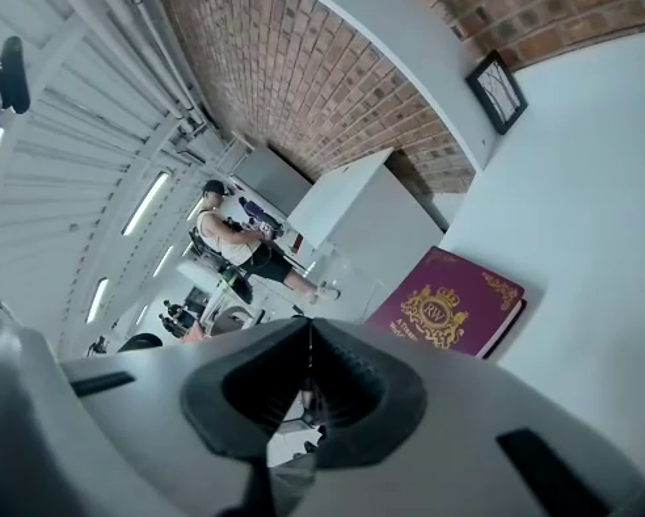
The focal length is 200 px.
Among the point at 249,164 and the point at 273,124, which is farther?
the point at 249,164

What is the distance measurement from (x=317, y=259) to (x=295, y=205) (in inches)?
31.25

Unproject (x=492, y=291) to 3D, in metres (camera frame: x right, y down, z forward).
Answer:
(0.198, 0.046, 0.196)

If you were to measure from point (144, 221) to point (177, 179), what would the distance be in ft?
3.859

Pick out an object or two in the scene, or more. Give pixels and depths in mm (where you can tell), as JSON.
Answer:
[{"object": "person", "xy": [226, 236]}, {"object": "maroon book", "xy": [449, 314], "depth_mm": 228}]

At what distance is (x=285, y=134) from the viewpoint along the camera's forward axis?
1537mm

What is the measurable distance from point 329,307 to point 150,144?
313.6cm

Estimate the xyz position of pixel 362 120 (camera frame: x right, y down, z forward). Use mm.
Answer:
(203, -666, 813)

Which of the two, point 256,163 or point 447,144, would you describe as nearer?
point 447,144

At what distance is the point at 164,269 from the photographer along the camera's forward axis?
4.343m

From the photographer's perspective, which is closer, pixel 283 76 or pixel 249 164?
pixel 283 76

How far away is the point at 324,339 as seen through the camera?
0.314 feet

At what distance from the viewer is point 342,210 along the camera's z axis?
883 mm

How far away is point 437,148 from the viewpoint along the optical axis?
689 mm

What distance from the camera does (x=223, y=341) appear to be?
81mm

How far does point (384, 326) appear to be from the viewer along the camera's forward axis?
0.294 m

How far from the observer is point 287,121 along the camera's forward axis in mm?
1278

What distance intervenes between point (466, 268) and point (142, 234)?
5467 millimetres
